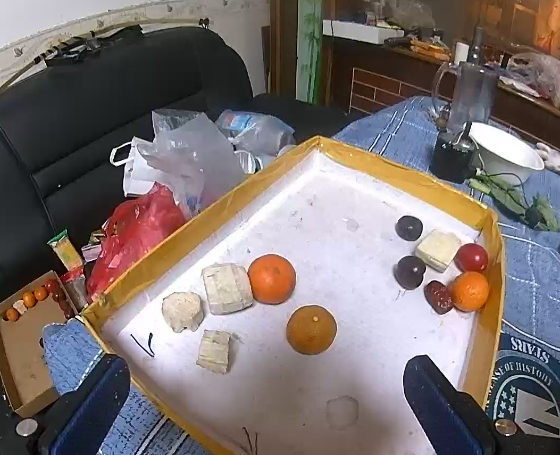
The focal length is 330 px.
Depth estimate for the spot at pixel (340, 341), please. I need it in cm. 21.5
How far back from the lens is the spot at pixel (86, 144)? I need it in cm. 74.5
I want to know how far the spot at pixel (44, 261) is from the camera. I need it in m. 0.661
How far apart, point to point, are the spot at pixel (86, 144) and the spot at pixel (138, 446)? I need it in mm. 817
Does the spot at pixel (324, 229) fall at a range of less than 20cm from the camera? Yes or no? No.
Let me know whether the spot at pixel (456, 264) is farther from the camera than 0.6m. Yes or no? No.
